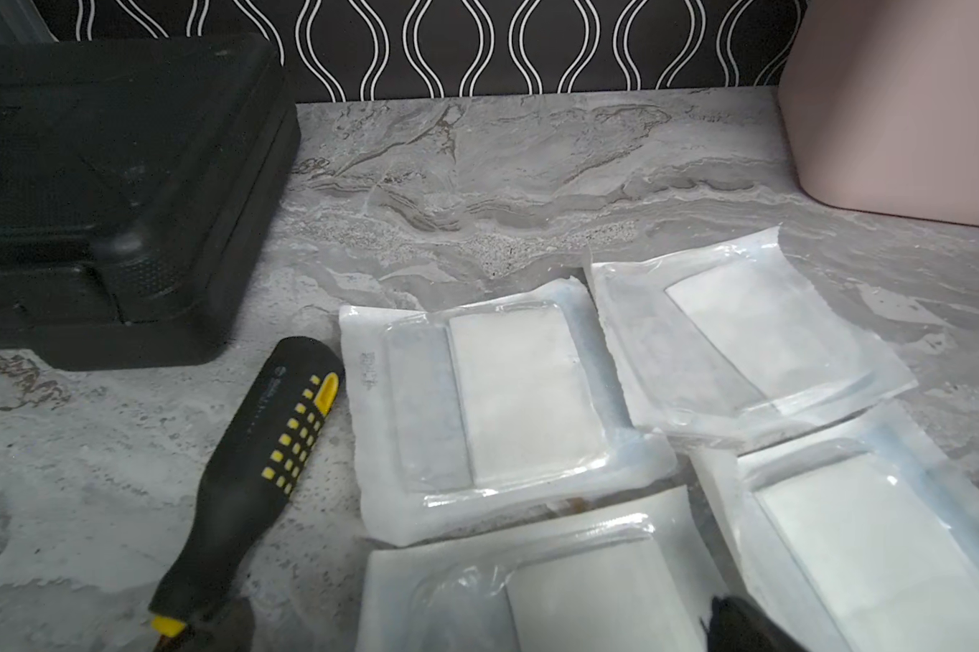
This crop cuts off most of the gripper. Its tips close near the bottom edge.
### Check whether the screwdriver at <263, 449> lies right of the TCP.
No

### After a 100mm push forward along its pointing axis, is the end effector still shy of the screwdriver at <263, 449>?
No

